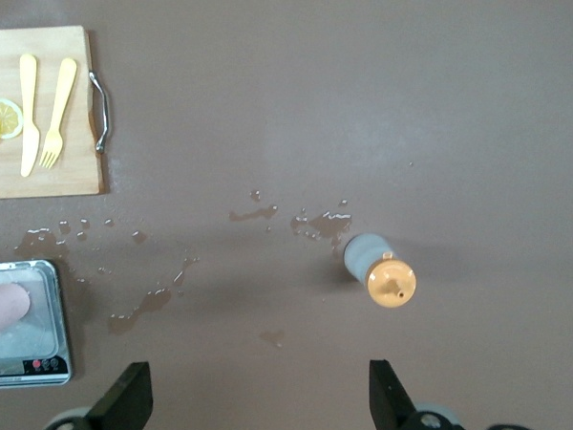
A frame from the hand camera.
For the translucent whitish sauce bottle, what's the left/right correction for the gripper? 0.126 m to the right
